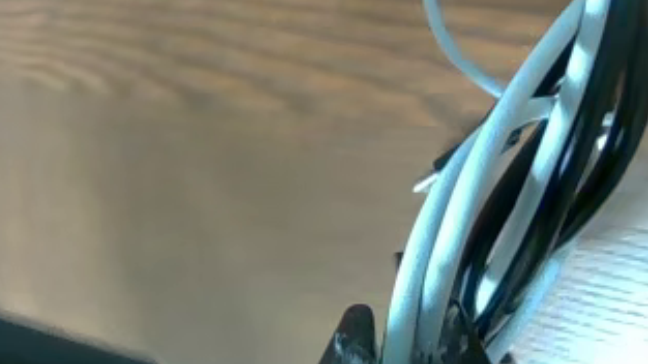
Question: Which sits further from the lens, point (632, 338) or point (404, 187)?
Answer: point (404, 187)

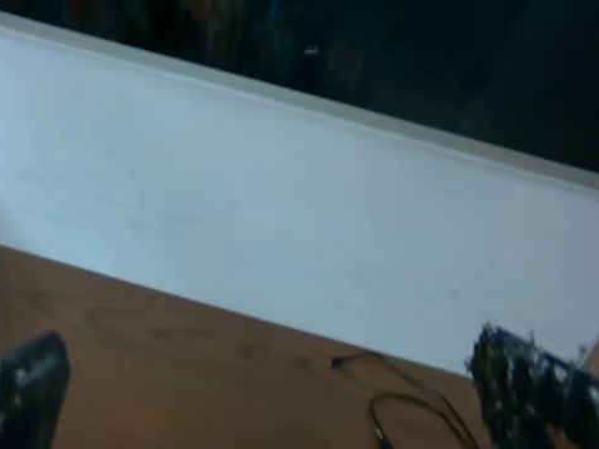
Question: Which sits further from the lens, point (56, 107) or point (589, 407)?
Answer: point (56, 107)

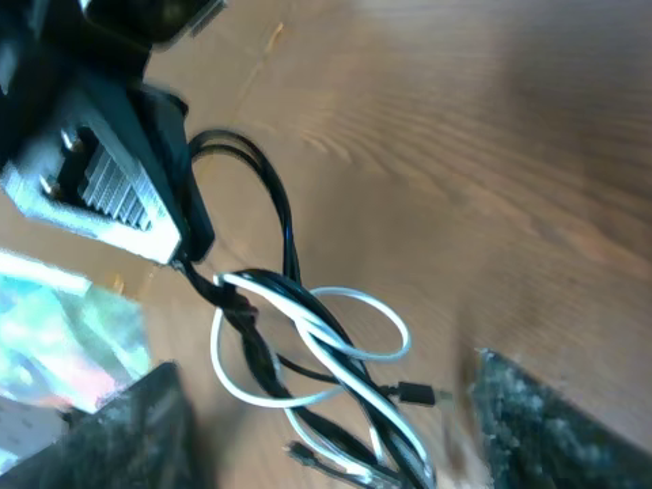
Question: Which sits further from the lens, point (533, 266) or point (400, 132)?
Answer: point (400, 132)

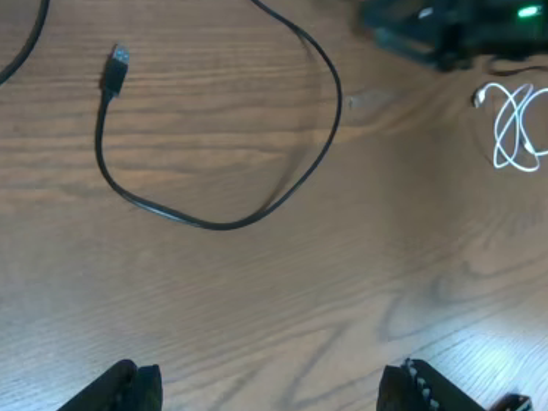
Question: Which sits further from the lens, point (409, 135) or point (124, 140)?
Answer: point (409, 135)

